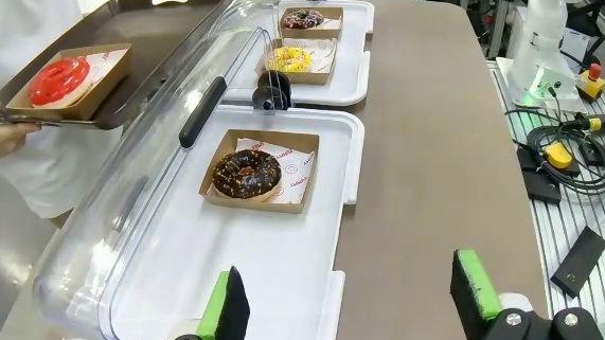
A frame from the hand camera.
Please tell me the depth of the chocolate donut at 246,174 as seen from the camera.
Depth: 51.1 cm.

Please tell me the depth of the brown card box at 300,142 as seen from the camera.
Depth: 56.1 cm.

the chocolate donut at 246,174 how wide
9.1 cm

